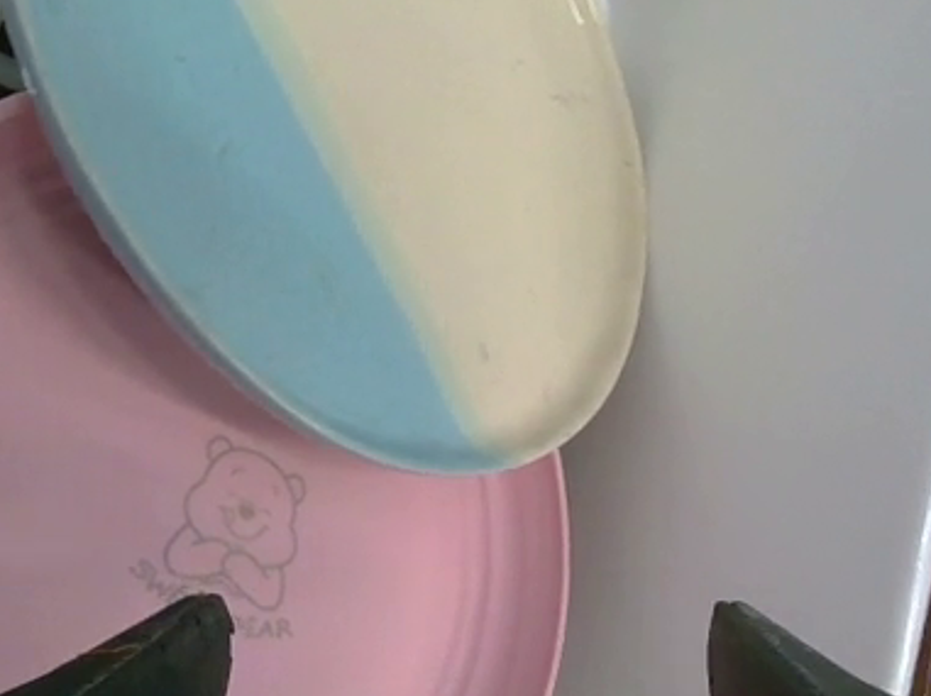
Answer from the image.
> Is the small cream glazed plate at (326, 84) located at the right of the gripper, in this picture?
No.
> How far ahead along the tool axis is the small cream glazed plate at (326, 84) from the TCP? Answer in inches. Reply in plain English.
4.8 in from the fingertips.
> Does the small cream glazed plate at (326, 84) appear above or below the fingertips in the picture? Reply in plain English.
The small cream glazed plate at (326, 84) appears above the fingertips in the picture.
